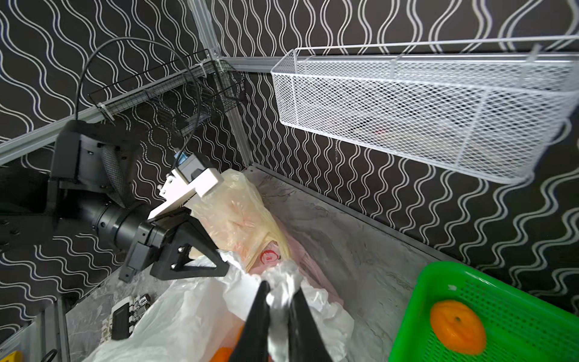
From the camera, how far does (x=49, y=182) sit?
0.207 m

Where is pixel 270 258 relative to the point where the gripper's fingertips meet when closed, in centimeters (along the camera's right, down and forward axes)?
(-2.9, 15.4, 44.8)

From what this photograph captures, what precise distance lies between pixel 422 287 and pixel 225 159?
75.4cm

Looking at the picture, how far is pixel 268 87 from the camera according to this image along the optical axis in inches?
25.17

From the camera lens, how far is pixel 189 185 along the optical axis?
242mm

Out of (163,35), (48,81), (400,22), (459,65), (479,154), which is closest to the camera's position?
(479,154)

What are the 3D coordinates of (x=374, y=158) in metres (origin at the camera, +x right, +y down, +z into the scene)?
(0.240, -0.044, 0.519)

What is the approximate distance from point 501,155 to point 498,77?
0.111 metres

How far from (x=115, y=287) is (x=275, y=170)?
2.039ft

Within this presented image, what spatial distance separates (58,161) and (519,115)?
0.475 m

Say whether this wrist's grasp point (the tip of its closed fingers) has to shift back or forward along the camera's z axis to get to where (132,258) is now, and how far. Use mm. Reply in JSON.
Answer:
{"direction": "forward", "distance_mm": 119}

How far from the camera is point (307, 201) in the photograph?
692mm

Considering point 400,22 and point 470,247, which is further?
point 470,247

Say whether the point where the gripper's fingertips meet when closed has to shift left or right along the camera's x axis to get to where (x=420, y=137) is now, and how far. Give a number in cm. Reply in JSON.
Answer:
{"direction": "right", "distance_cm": 19.4}

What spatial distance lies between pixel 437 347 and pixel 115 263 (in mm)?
884

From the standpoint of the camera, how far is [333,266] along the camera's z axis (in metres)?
0.515

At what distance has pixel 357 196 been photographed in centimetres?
62.0

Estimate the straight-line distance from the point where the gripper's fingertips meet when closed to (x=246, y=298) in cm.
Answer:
19.2

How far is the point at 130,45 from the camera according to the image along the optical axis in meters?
0.528

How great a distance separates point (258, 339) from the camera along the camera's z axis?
6.4 centimetres

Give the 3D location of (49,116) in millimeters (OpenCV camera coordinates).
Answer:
(-525, -128, 459)

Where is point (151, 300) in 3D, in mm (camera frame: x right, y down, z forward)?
(-342, 304, 535)

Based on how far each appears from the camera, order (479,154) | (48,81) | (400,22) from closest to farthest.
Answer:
(479,154), (400,22), (48,81)

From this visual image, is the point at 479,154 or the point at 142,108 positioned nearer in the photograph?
the point at 479,154

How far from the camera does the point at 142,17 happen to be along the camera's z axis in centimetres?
52.9

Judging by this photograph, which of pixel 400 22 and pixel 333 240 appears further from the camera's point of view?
pixel 333 240

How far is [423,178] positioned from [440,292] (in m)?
0.218
